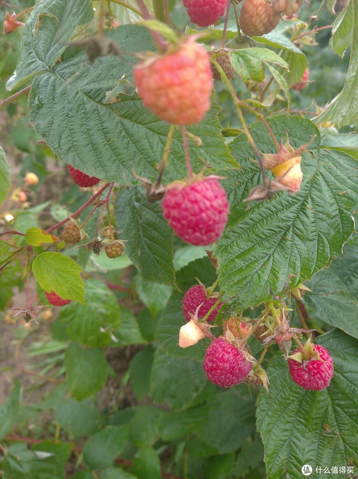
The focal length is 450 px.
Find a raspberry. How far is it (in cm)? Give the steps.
Location: (177, 84)
Endpoints: (159, 117), (197, 44)
Size in pixels = √((197 − 159)² + (117 − 44)²) = 82 px
Physical size ≈ 2.0 cm
Distance from the camera = focal length × physical size ÷ size in pixels = 450 × 2.0 ÷ 82 = 11.0 cm
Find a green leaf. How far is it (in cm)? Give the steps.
Location: (115, 121)
Endpoints: (35, 79), (236, 166)
Size in pixels = √((236 − 35)² + (166 − 79)²) = 219 px
Physical size ≈ 8.1 cm
Distance from the camera = focal length × physical size ÷ size in pixels = 450 × 8.1 ÷ 219 = 16.6 cm
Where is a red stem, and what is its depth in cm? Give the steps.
Location: (80, 209)
Endpoints: (47, 232), (110, 184)
Size in pixels = √((110 − 47)² + (232 − 184)²) = 79 px
Physical size ≈ 3.8 cm
Distance from the camera = focal length × physical size ÷ size in pixels = 450 × 3.8 ÷ 79 = 21.6 cm
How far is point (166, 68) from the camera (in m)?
0.11
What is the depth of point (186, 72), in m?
0.11
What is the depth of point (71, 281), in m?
0.20
